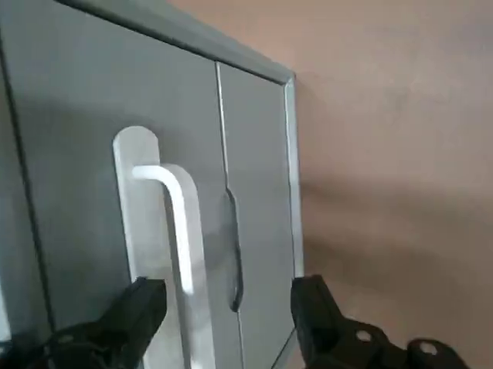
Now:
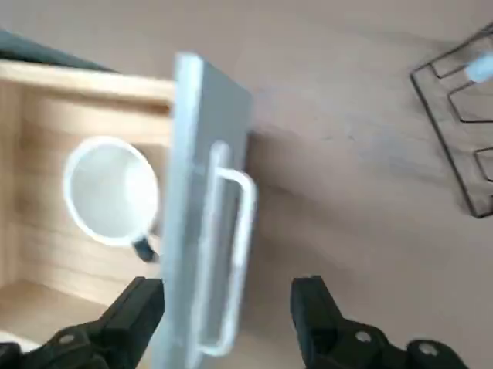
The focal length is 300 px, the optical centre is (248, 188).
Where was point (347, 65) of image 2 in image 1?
out of view
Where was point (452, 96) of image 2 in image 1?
out of view
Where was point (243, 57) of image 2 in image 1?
out of view
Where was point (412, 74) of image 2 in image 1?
out of view
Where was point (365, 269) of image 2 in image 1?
out of view
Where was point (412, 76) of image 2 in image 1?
out of view
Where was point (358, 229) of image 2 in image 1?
out of view
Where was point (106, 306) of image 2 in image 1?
out of view
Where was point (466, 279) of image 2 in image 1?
out of view
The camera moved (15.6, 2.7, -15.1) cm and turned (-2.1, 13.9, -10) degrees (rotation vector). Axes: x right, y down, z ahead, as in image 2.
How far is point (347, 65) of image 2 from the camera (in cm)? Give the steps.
Same point in image 1: out of view, so can't triangulate
Estimated depth ≈ 43.9 cm
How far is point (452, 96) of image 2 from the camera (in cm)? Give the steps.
Same point in image 1: out of view, so can't triangulate
Estimated depth ≈ 41.1 cm
